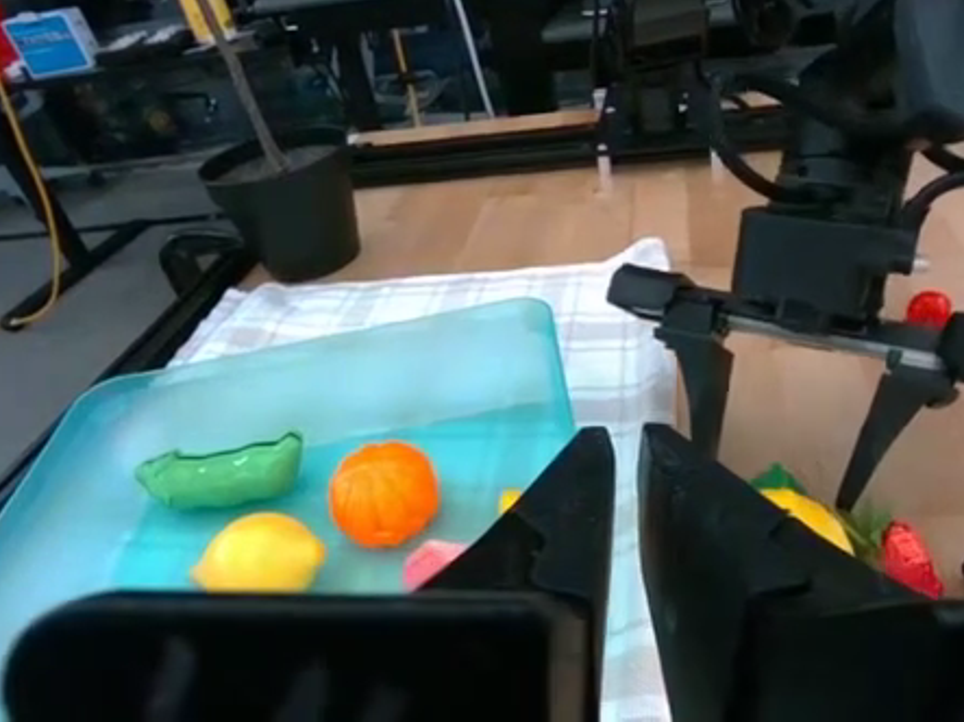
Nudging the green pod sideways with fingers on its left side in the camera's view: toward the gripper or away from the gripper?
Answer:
Toward the gripper
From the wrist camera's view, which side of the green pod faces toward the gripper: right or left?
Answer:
Right
